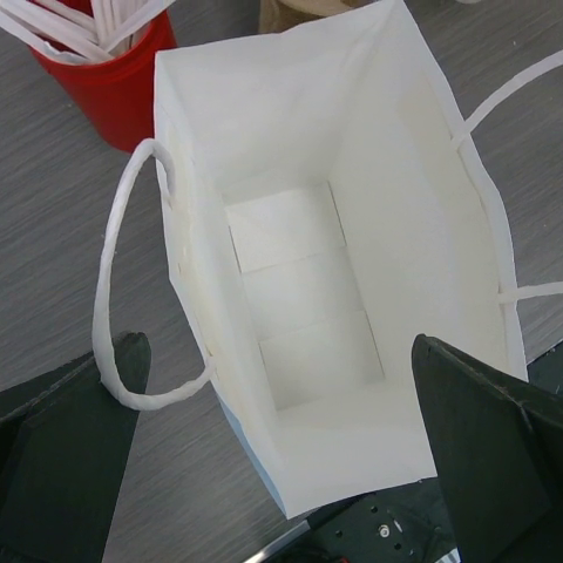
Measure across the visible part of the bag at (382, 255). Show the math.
Actual size: about 20.8 cm
Edge pixels: (348, 496), (416, 27)
Size in pixels = sqrt((416 - 348)^2 + (496 - 27)^2) = 474 px
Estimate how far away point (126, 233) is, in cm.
45.7
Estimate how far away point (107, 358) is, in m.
0.11
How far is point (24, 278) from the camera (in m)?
0.45
